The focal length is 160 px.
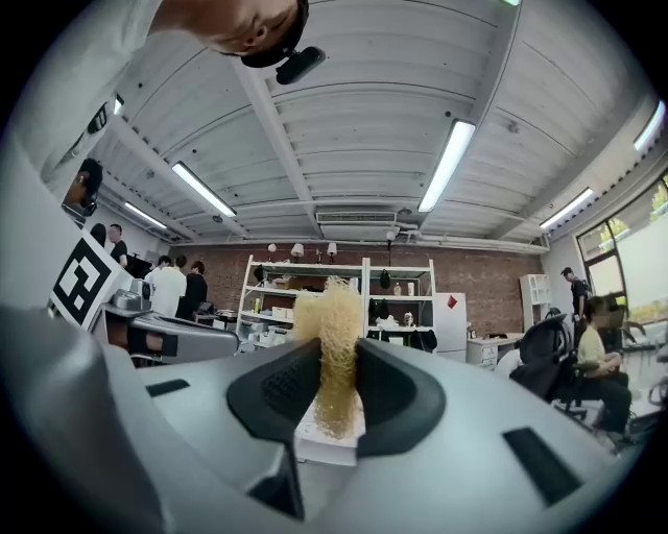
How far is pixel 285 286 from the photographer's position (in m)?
2.30

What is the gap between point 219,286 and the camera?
316.4 centimetres

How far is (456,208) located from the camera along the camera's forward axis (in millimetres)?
2172

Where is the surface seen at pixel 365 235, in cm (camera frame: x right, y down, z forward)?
(46.9, -48.4, 276.0)

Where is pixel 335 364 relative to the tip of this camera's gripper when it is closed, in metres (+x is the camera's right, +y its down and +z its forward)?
(0.004, 0.012, -0.018)

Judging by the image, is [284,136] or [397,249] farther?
[397,249]

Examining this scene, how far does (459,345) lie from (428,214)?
2002 millimetres

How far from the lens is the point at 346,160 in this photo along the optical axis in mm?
1689

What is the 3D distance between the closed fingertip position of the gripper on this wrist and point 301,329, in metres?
0.02

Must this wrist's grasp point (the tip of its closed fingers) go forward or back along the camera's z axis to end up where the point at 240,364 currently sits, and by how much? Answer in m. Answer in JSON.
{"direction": "back", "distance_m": 0.048}

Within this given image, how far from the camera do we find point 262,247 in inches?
131.17

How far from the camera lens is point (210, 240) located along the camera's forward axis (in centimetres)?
362.7

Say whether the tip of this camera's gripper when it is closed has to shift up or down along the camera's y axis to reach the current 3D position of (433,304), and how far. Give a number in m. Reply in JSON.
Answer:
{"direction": "down", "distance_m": 0.528}

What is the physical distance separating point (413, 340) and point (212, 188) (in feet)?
12.83

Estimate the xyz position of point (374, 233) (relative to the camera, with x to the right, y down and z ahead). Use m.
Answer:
(0.601, -0.507, 2.667)

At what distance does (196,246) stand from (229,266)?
1.77 meters

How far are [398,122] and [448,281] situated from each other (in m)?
2.67

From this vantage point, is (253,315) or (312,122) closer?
(312,122)

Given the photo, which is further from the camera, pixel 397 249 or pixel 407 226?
pixel 397 249

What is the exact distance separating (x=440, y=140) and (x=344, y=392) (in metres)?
2.07

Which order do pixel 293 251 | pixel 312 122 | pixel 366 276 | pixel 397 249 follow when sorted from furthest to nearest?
pixel 397 249 → pixel 293 251 → pixel 366 276 → pixel 312 122

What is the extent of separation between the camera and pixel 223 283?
317.6 centimetres

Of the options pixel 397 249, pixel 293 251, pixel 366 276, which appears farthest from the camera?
pixel 397 249

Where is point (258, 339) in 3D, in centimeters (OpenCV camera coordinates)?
(-122.0, 116.3, 205.6)

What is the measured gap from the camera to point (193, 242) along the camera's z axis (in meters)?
3.71

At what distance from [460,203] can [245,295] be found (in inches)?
150.72

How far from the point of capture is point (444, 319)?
6.142ft
